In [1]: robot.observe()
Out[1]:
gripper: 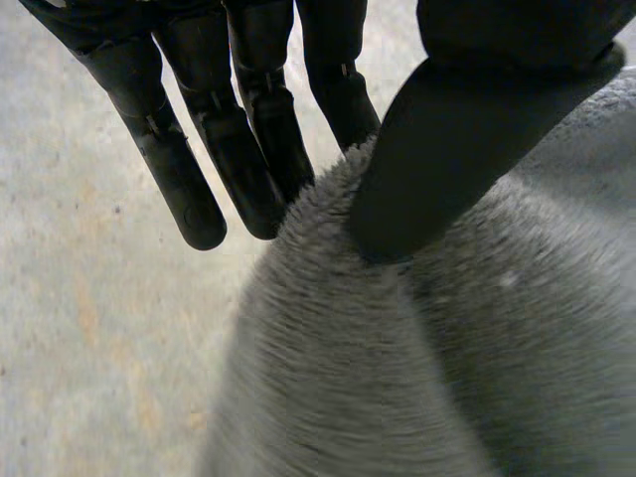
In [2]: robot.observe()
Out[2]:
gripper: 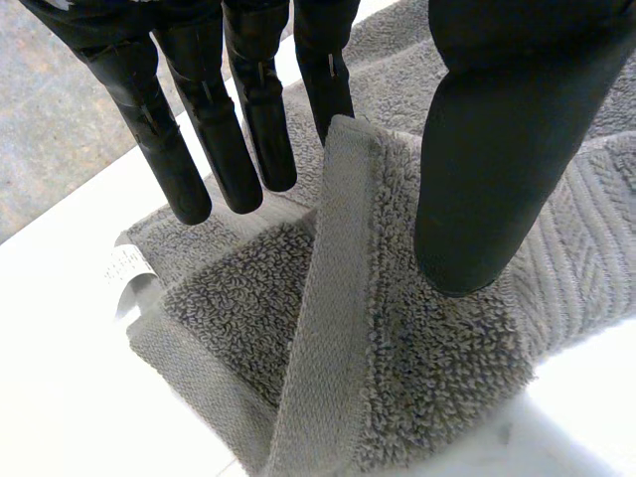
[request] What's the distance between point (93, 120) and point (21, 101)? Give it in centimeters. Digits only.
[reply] 8.1
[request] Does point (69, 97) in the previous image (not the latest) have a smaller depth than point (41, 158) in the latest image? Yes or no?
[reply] No.
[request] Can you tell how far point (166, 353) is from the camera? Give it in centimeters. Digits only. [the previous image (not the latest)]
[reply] 53.3
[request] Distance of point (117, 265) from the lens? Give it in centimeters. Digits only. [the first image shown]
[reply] 57.4
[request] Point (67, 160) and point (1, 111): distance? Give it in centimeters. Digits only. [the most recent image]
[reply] 8.8
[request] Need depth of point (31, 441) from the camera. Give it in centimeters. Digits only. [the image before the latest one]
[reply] 47.7
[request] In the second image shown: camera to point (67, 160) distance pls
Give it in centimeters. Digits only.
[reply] 54.3
